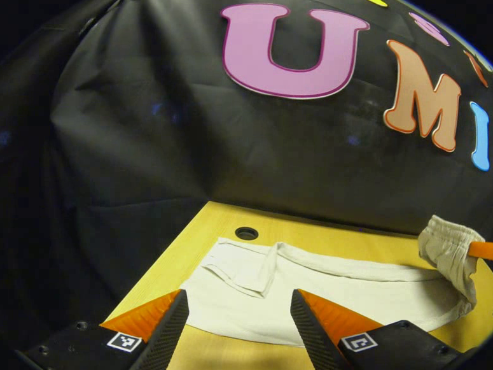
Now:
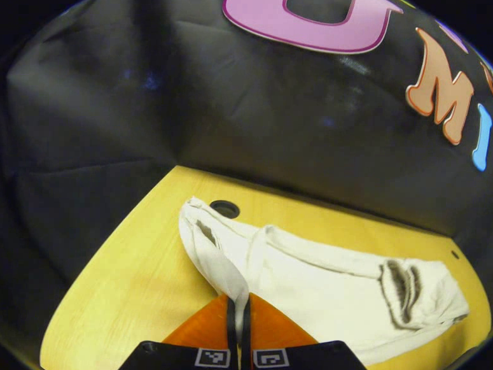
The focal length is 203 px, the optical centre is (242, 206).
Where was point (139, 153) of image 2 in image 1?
[178, 192]
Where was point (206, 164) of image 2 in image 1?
[232, 200]
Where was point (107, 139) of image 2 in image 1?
[152, 181]
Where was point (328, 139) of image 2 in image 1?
[325, 171]
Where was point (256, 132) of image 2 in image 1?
[267, 172]
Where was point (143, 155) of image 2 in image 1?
[181, 194]
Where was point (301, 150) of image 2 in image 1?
[304, 183]
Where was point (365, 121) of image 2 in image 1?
[354, 150]
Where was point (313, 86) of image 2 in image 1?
[304, 129]
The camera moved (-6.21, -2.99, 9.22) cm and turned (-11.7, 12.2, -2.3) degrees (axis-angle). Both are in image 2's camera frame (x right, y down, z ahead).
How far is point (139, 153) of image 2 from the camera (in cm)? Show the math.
Same point in image 1: (178, 192)
Lens distortion: too large to triangulate
Depth by eye ~ 35.8 cm
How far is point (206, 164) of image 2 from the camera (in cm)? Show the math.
Same point in image 1: (232, 200)
Lens distortion: too large to triangulate
Depth by eye ~ 42.4 cm
